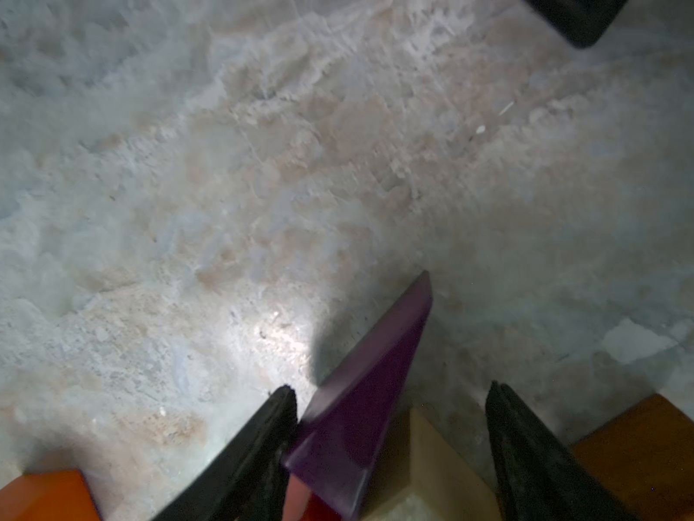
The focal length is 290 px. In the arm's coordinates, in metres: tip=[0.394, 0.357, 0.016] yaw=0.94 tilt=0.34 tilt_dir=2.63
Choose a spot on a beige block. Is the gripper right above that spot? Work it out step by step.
Beige block: at (435, 464)
Where the gripper would land: (388, 424)
Gap right in the image ~ 0.014 m
Gap up in the image ~ -0.006 m
Image right, in the arm's axes = (cos(yaw), sin(yaw)) = (cos(0.94), sin(0.94)) = (0.590, 0.808)
Image up, in the arm's axes = (-sin(yaw), cos(yaw)) = (-0.808, 0.590)
Move = gap right * image right + gap up * image up = 0.014 * (0.590, 0.808) + (-0.006) * (-0.808, 0.590) = (0.013, 0.008) m
Goal = tip + move = (0.394, 0.357) + (0.013, 0.008) = (0.407, 0.365) m
Length of the move = sqrt(0.013**2 + 0.008**2) = 0.015 m
Lined up (within 0.02 m)? 0.015 < 0.02, so yes
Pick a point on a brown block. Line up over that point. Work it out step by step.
Brown block: at (656, 450)
Where the gripper would land: (388, 424)
Gap right in the image ~ 0.079 m
Gap up in the image ~ -0.001 m
Image right, in the arm's axes = (cos(yaw), sin(yaw)) = (cos(0.94), sin(0.94)) = (0.590, 0.808)
Image up, in the arm's axes = (-sin(yaw), cos(yaw)) = (-0.808, 0.590)
Move = gap right * image right + gap up * image up = 0.079 * (0.590, 0.808) + (-0.001) * (-0.808, 0.590) = (0.047, 0.063) m
Goal = tip + move = (0.394, 0.357) + (0.047, 0.063) = (0.441, 0.420) m
Length of the move = sqrt(0.047**2 + 0.063**2) = 0.079 m
Lined up to begin with (within 0.02 m)? 0.079 >= 0.02, so no
